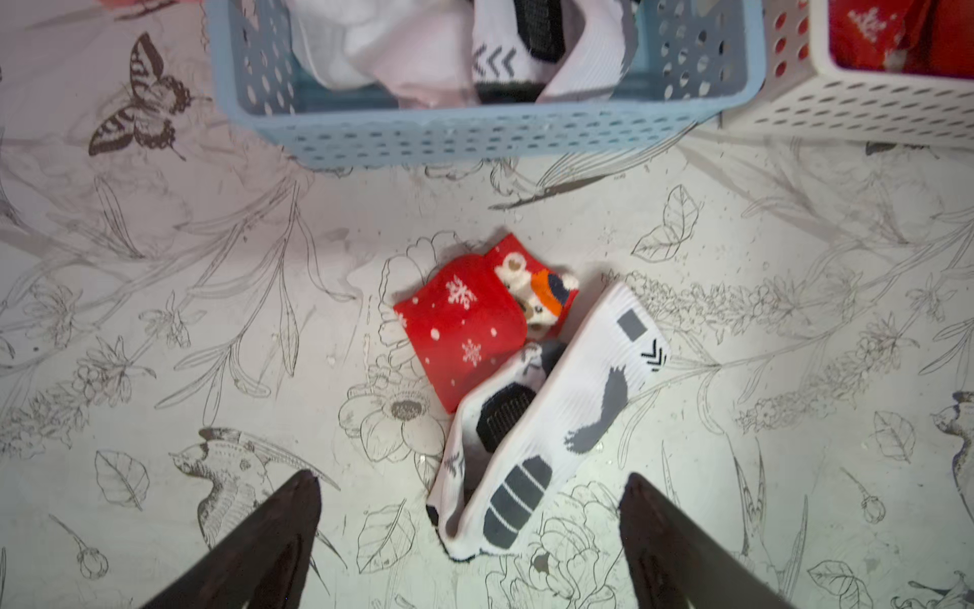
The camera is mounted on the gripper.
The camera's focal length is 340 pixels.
my fingertips and the white sock located at (617, 351): how far apart? No need to be exact. Answer: ~19 centimeters
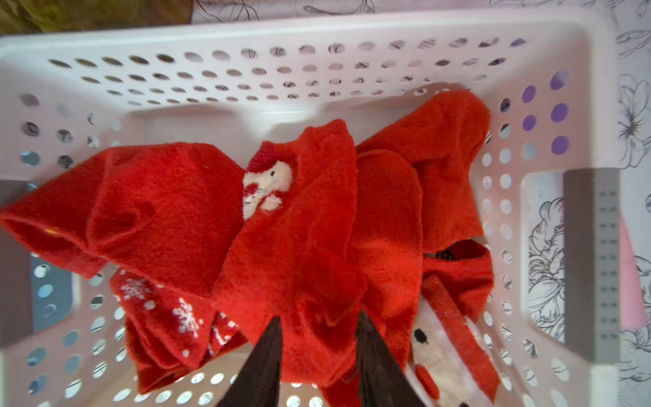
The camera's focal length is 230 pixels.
my fingertips and the red snowflaked sock located at (437, 136): how far apart? No need to be exact. Answer: ~11 centimeters
